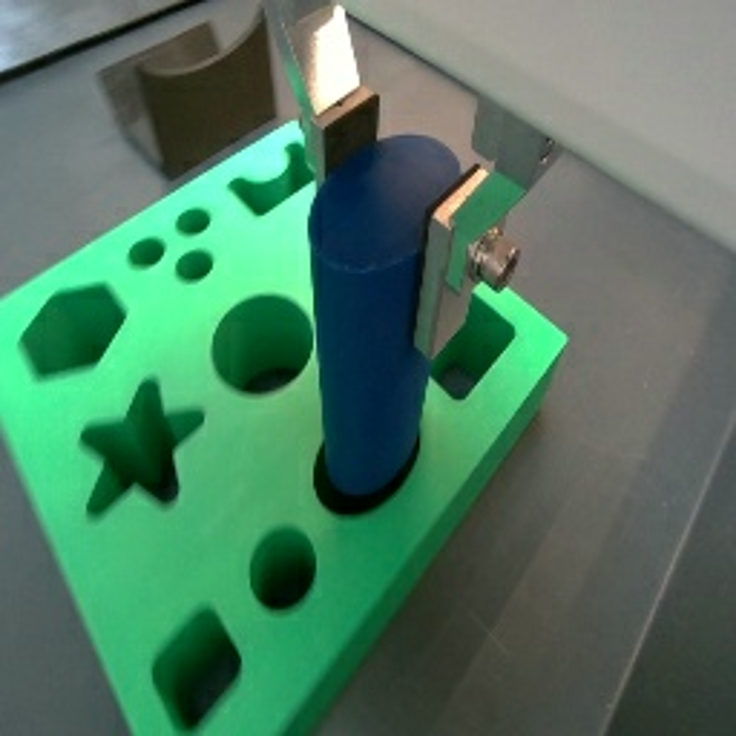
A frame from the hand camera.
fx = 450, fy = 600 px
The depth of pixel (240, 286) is 25.2 centimeters.
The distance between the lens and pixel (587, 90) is 6.2 centimeters.
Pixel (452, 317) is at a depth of 12.9 centimeters.
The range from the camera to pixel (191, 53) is 43.3 centimeters.
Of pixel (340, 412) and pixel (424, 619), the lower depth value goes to pixel (340, 412).
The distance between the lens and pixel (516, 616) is 21.8 centimeters.
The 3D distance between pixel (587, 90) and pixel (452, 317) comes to 6.9 centimeters.
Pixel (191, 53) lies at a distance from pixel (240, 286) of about 28.4 centimeters.
